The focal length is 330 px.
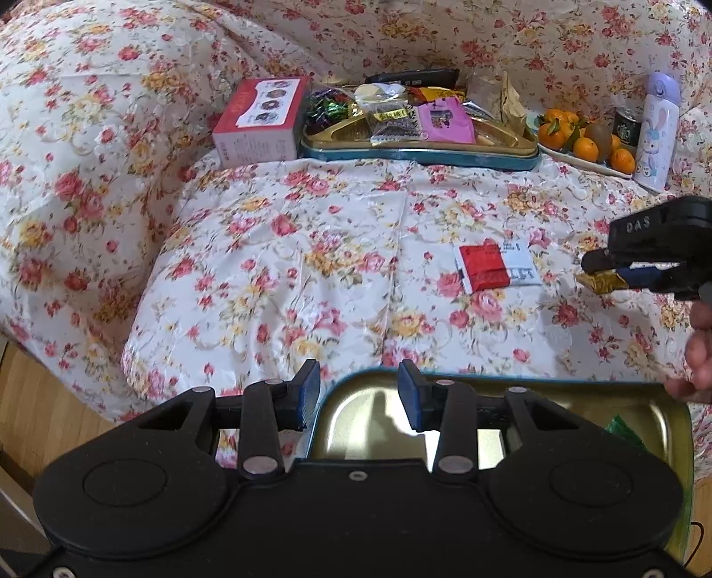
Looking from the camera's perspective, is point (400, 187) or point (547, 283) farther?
point (400, 187)

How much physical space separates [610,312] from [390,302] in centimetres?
21.3

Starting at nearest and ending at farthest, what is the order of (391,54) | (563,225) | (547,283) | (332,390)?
(332,390) → (547,283) → (563,225) → (391,54)

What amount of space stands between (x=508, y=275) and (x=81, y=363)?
1.283ft

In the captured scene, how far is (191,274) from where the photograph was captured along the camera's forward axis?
0.279 metres

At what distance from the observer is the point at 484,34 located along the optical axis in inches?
13.28

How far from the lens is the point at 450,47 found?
0.375m

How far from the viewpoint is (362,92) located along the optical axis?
39.1 cm

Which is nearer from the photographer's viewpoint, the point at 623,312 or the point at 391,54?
the point at 623,312

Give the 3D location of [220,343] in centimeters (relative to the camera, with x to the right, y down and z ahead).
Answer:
(-10.9, 4.2, 24.3)

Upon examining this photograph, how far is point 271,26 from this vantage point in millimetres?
353

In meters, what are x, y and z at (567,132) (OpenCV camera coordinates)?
(0.293, -0.223, 0.362)

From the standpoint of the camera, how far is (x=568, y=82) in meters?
0.366

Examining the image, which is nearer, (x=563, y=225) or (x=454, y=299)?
(x=454, y=299)

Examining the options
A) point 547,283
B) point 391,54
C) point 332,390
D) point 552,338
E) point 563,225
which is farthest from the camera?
point 391,54

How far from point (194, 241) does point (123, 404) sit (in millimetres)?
185

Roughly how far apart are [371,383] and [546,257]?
0.209 metres

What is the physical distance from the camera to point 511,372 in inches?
8.73

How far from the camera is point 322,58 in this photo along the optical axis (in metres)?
0.414

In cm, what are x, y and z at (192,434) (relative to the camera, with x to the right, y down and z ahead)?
(-4.0, 3.5, 6.7)

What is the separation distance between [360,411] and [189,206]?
0.984 ft

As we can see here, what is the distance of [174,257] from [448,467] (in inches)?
12.47

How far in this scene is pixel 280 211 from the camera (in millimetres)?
326
